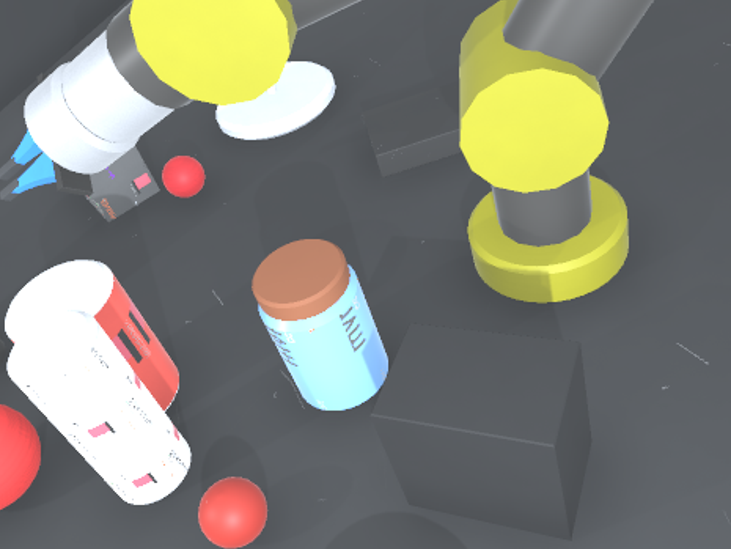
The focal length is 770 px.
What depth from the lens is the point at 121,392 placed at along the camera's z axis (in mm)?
439

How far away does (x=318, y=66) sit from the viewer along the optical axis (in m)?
0.83

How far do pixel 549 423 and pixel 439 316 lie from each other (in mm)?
198

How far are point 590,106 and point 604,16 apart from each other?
48 millimetres

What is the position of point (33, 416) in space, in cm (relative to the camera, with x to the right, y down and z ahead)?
(-25.1, 10.7, 58.1)

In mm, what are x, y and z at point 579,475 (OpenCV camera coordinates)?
(115, 108, 411)

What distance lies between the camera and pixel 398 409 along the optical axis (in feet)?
1.25

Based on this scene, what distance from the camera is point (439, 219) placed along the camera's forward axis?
621 mm

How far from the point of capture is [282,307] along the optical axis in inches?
17.31

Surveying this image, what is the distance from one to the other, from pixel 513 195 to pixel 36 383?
30.4 centimetres

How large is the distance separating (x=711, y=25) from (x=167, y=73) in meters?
0.54

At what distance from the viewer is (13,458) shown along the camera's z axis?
0.49 m

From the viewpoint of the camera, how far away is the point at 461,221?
0.61 meters

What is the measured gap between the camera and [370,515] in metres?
0.45

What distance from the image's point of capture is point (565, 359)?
0.38 meters

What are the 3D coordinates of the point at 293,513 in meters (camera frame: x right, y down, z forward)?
(-0.043, 0.144, 0.460)

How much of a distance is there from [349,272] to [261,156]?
13.21 inches
